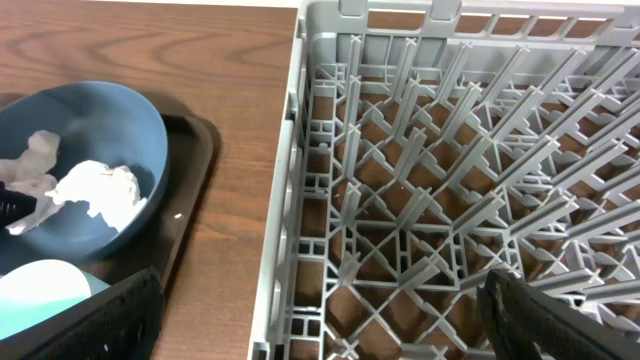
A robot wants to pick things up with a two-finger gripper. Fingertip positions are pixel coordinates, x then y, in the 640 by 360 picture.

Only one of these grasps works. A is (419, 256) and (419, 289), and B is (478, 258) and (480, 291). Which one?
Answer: A

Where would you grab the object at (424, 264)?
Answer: [[399, 266], [442, 277]]

